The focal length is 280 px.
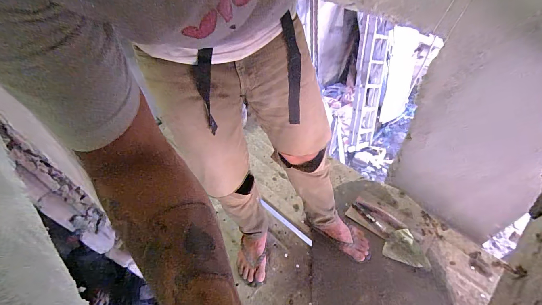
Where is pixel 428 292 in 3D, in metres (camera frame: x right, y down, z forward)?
(0.579, 0.515, 1.031)

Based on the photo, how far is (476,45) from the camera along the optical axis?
0.76 m

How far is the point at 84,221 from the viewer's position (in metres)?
1.13

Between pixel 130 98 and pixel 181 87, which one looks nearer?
pixel 130 98

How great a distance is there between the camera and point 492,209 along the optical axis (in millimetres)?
1019

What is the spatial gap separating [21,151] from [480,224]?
5.328 ft

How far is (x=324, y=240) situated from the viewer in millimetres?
1191

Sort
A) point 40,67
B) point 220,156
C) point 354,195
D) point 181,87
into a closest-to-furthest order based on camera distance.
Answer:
point 40,67, point 181,87, point 220,156, point 354,195

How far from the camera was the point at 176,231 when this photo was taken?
0.28 m

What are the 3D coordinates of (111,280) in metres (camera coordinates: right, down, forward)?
(-0.794, 0.636, 1.378)

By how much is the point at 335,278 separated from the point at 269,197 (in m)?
0.46

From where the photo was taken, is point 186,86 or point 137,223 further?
point 186,86

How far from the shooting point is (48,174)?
0.93m

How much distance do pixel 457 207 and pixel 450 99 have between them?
18.40 inches

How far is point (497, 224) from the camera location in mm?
1079

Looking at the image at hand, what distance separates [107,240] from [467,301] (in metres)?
1.48

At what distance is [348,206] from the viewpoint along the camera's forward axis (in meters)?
1.24

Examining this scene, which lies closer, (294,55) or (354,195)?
(294,55)

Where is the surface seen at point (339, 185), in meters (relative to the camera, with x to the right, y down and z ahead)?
(0.343, 0.165, 1.406)

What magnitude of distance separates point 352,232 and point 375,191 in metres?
0.25

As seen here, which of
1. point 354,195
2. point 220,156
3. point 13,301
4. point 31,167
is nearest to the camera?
point 13,301

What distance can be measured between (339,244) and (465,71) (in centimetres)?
74.0

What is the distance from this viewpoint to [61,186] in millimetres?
994
